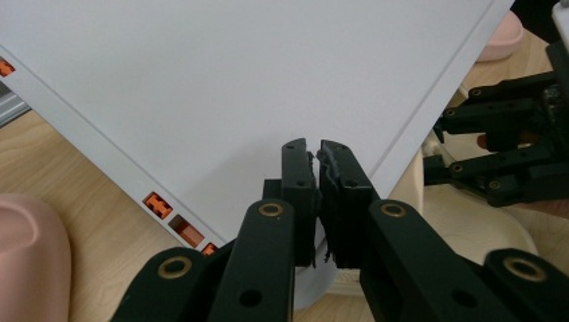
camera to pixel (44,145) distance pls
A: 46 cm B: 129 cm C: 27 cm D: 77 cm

C

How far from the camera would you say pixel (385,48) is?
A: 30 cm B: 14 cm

B

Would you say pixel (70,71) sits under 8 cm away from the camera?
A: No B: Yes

A

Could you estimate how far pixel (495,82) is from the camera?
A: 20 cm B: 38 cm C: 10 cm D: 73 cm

B

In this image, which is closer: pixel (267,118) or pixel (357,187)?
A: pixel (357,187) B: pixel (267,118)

A

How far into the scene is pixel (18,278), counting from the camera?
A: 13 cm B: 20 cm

B

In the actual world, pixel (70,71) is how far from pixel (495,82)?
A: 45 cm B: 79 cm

A

